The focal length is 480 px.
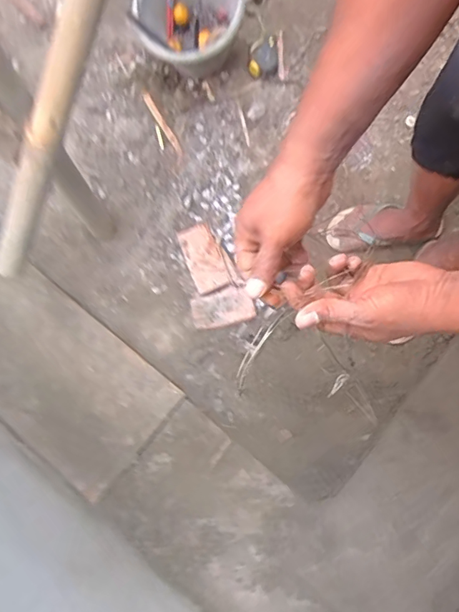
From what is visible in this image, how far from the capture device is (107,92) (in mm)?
1218

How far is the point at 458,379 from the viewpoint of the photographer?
1.018 meters

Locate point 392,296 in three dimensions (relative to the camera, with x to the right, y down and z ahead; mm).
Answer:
(143, -8, 419)

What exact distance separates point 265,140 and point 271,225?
0.853 m

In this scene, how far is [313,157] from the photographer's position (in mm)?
405

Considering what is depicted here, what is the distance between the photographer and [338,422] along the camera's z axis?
1060 millimetres

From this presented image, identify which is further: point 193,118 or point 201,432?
point 193,118

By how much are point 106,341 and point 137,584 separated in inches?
19.36

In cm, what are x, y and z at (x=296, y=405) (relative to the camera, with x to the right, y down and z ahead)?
(15.1, 22.4, 106.9)

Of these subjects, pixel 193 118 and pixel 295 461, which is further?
pixel 193 118

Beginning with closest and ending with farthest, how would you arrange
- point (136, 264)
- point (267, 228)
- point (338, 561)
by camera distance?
point (267, 228)
point (338, 561)
point (136, 264)

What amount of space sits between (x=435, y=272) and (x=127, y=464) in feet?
2.671

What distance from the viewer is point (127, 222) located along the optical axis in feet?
3.891

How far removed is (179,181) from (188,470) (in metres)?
0.696

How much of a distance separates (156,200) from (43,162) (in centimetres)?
47.0

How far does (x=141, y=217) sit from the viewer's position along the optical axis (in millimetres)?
1193

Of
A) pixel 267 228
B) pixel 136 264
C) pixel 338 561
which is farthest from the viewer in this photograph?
pixel 136 264

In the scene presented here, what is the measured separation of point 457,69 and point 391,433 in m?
0.692

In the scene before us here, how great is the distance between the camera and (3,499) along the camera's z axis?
0.838 m

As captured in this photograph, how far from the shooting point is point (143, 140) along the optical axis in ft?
4.006

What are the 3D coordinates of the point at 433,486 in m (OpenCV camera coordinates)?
(0.421, 0.372, 0.986)

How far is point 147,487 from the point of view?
1.022m
